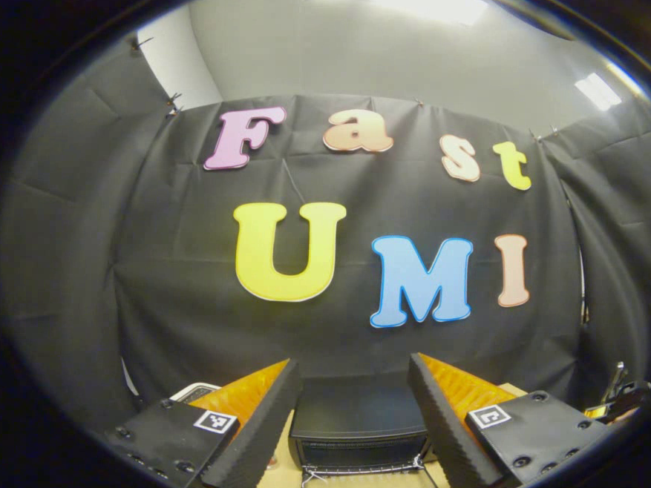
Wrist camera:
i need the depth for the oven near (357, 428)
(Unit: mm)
Roughly 316 mm
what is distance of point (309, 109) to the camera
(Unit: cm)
Roughly 80.5 cm
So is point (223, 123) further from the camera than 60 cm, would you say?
Yep
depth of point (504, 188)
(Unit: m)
Roughly 0.750 m
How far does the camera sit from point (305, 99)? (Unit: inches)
Roughly 32.3 in
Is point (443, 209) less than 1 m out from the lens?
Yep
